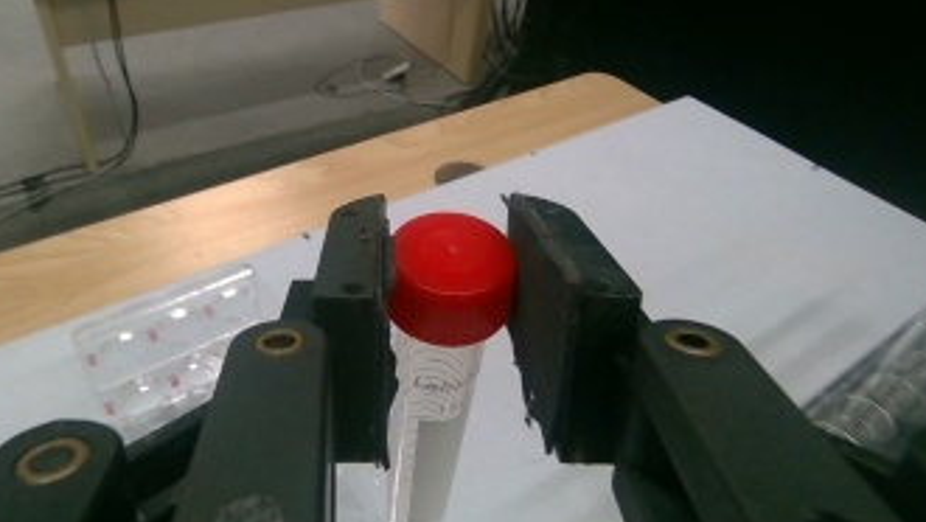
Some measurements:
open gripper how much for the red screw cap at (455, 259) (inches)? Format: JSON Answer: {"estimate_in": 0.7}
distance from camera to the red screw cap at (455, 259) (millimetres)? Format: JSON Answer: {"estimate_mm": 90}
